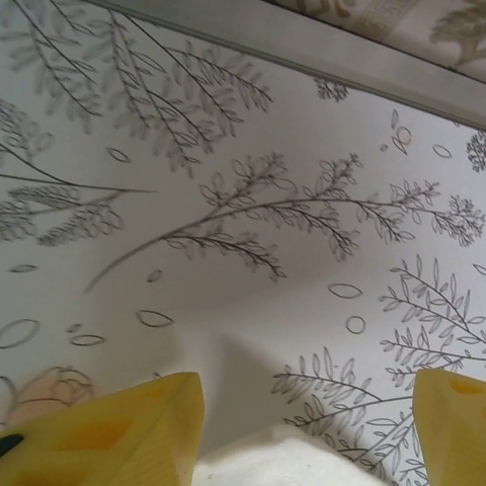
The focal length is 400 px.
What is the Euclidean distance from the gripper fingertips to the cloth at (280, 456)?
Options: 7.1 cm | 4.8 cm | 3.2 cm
3.2 cm

